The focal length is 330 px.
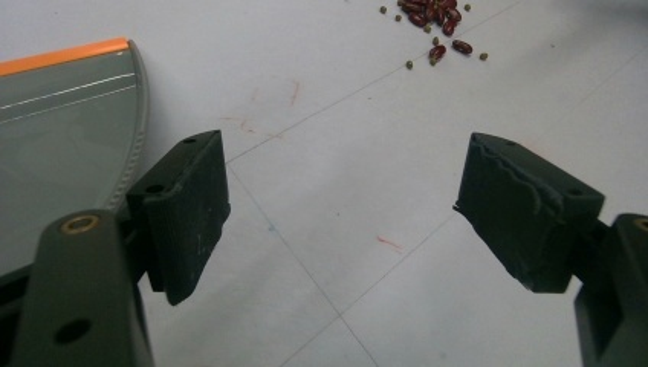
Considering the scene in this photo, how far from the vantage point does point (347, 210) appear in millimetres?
167

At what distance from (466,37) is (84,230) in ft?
0.853

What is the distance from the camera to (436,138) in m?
0.195

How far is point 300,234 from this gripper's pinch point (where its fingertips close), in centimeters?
6.1

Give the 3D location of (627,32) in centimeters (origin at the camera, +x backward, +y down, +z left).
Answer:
(-27.4, -12.5, -25.1)

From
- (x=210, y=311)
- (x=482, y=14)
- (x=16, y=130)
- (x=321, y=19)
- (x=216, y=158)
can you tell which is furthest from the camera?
(x=482, y=14)

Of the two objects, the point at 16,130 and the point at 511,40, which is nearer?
the point at 16,130

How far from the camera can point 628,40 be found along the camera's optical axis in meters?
0.269

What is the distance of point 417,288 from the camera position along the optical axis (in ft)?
0.504

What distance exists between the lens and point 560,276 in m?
0.079

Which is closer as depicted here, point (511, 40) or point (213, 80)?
point (213, 80)

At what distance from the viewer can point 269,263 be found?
0.495ft

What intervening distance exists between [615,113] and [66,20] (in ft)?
1.179

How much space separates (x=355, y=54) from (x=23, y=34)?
0.194 meters

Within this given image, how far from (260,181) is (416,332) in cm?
10.2

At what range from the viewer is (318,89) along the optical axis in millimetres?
201

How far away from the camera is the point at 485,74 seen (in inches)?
8.91

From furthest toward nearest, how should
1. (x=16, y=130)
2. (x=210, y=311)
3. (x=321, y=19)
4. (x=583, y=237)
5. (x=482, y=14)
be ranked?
1. (x=482, y=14)
2. (x=321, y=19)
3. (x=16, y=130)
4. (x=210, y=311)
5. (x=583, y=237)

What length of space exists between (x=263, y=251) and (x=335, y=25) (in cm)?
16.4

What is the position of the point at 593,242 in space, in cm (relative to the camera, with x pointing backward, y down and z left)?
(-7.2, 1.3, -5.9)

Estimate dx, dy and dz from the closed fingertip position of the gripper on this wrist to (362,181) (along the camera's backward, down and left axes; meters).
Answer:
(-0.068, 0.003, -0.016)

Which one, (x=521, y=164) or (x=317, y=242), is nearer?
(x=521, y=164)

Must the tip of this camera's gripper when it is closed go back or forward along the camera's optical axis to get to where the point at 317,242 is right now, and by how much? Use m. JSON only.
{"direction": "forward", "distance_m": 0.050}

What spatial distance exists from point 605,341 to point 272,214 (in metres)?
0.127

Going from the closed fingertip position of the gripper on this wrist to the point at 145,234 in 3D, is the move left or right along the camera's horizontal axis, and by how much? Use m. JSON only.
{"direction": "left", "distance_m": 0.045}

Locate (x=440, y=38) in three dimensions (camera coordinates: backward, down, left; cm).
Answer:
(-23.7, -10.4, -8.4)

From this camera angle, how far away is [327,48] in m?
0.217
